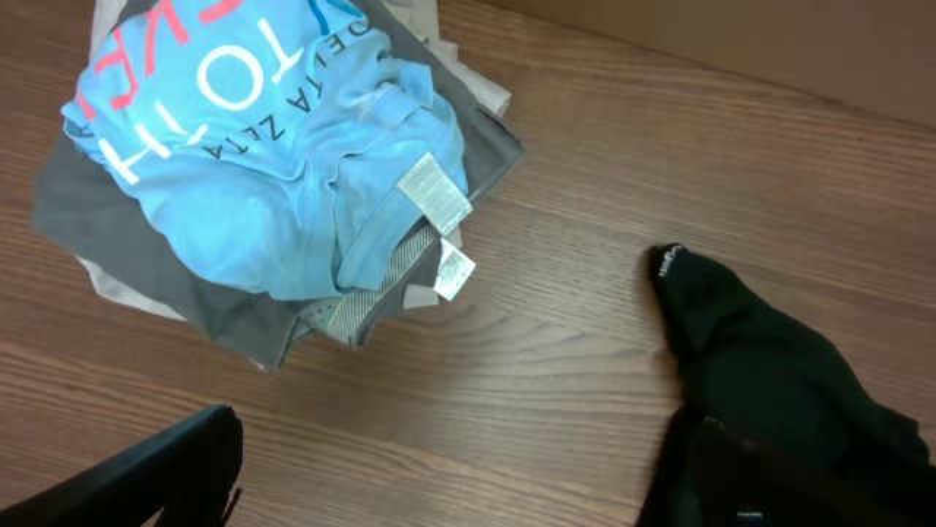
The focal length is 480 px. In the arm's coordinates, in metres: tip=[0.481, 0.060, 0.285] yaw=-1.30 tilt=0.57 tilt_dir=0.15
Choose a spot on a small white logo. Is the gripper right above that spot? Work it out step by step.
Small white logo: at (670, 253)
Going straight down, the gripper lands at: (440, 344)
Error right in the image ≈ 0.175 m
Error up in the image ≈ 0.072 m
Image right, in the arm's axes = (cos(yaw), sin(yaw)) = (cos(-1.30), sin(-1.30)) = (0.267, -0.964)
Image up, in the arm's axes = (-sin(yaw), cos(yaw)) = (0.964, 0.267)
Move = error right · image right + error up · image up = 0.175 · (0.267, -0.964) + 0.072 · (0.964, 0.267) = (0.116, -0.149) m
Goal = tip + move = (0.481, 0.060) + (0.116, -0.149) = (0.597, -0.089) m
Length of the move = √(0.116² + (-0.149)²) = 0.189 m
Lined up (within 0.02 m)? 0.189 ≥ 0.02, so no
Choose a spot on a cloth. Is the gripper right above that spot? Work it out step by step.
Cloth: at (271, 204)
Going straight down, the gripper lands at: (440, 344)
Error right in the image ≈ -0.103 m
Error up in the image ≈ 0.088 m
Image right, in the arm's axes = (cos(yaw), sin(yaw)) = (cos(-1.30), sin(-1.30)) = (0.267, -0.964)
Image up, in the arm's axes = (-sin(yaw), cos(yaw)) = (0.964, 0.267)
Move = error right · image right + error up · image up = -0.103 · (0.267, -0.964) + 0.088 · (0.964, 0.267) = (0.057, 0.123) m
Goal = tip + move = (0.481, 0.060) + (0.057, 0.123) = (0.538, 0.183) m
Length of the move = √(0.057² + 0.123²) = 0.136 m
Lined up (within 0.02 m)? 0.136 ≥ 0.02, so no
